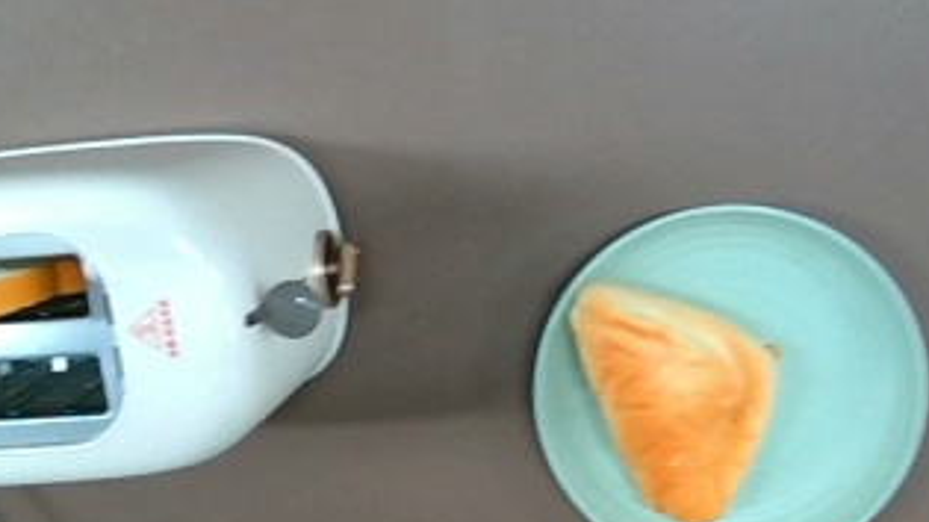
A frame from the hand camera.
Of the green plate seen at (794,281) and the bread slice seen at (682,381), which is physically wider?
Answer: The green plate
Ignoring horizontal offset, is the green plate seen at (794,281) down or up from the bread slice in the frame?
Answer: Up
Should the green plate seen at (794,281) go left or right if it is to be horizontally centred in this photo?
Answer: Left
